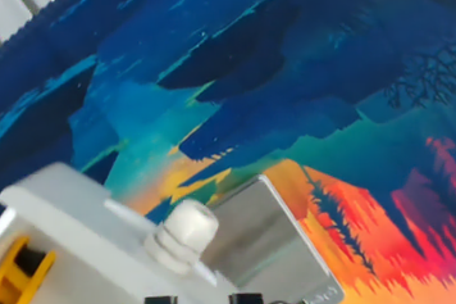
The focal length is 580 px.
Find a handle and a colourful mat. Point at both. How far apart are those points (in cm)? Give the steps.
Handle: at (186, 230), depth ≈ 28.2 cm
Colourful mat: at (409, 73), depth ≈ 42.0 cm
Difference in the image plane ≈ 18.3 cm
Depth difference = 42.0 - 28.2 = 13.8 cm
Straight-line distance = √(difference in the image plane² + depth difference²) = √(18.3² + 13.8²) = 22.9 cm
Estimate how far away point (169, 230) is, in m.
0.28
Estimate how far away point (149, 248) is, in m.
0.29
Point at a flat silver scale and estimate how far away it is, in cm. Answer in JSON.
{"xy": [261, 249], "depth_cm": 43.2}
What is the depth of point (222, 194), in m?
0.44
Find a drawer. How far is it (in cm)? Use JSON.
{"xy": [95, 232], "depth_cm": 26.6}
